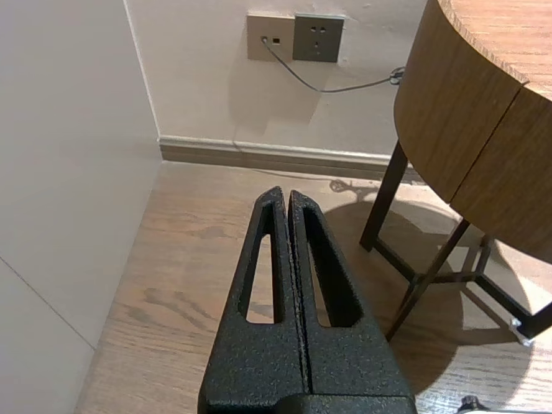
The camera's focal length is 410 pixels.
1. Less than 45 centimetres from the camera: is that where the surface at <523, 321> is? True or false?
False
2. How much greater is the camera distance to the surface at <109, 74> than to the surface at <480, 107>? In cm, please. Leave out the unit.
40.1
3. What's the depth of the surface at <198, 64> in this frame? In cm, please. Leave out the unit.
86.5
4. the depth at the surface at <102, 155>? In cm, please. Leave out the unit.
79.1
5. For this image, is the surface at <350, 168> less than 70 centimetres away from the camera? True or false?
False
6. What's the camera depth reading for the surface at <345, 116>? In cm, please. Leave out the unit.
93.8
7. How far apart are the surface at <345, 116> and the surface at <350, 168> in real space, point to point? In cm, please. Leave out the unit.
16.2
